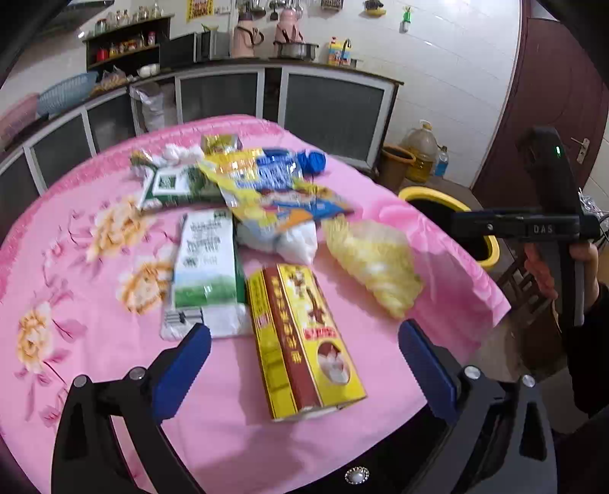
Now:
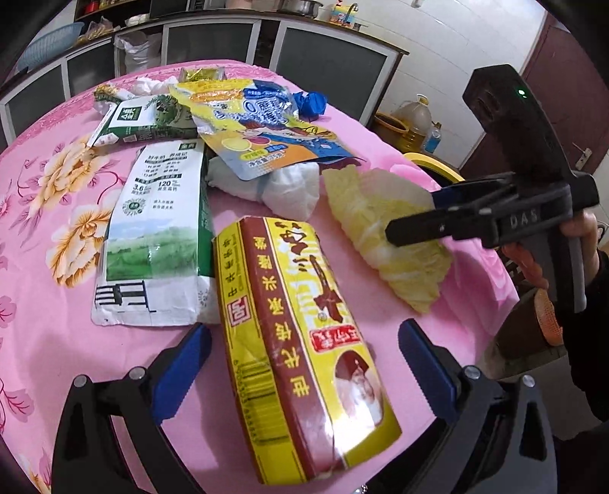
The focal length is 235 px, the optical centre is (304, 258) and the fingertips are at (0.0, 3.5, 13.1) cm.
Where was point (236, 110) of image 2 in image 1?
[252, 178]
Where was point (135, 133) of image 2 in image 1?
[175, 200]
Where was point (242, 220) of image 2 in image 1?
[264, 269]
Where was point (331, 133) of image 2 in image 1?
[328, 190]
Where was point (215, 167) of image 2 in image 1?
[242, 231]
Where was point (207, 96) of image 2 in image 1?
[228, 167]
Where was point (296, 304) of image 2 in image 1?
[296, 315]
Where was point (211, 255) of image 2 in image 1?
[245, 290]
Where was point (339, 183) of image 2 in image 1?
[334, 232]
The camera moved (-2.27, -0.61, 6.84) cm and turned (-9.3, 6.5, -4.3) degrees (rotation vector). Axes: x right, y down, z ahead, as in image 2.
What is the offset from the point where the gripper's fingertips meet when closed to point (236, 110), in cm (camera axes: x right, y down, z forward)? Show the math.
Same point in image 1: (252, 178)
Lens distortion: too large to triangulate
Depth ≈ 20.9 cm
Right of the camera ≈ -7.3 cm
Down from the camera ≈ -16.0 cm
Offset = (right, down, depth) − fingertips = (-7.3, -16.0, 20.9) − (0.0, 3.5, 13.1) = (-7.3, -19.5, 7.8) cm
Between the fingers? no
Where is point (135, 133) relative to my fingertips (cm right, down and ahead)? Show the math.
Same point in image 1: (175, 200)
Lens distortion: too large to triangulate
Depth ≈ 16.5 cm
Right of the camera ≈ -17.1 cm
Down from the camera ≈ -12.6 cm
Offset = (right, down, depth) − fingertips = (-17.1, -12.6, 16.5) − (0.0, 3.5, 13.1) = (-17.1, -16.1, 3.4) cm
Between the fingers? no
